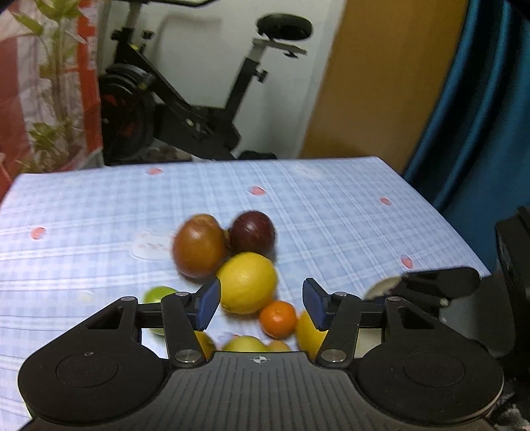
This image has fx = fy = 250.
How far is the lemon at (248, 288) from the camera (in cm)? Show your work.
Physical size ≈ 5.7 cm
Endpoints: (244, 252), (251, 313)
Size in the image = √((251 − 244)² + (313 − 252)²) = 61 px
Depth = focal length × physical size ÷ size in the image = 250 × 5.7 ÷ 61 = 23.4 cm
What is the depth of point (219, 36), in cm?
90.4
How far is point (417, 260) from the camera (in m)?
0.35
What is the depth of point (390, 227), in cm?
39.9
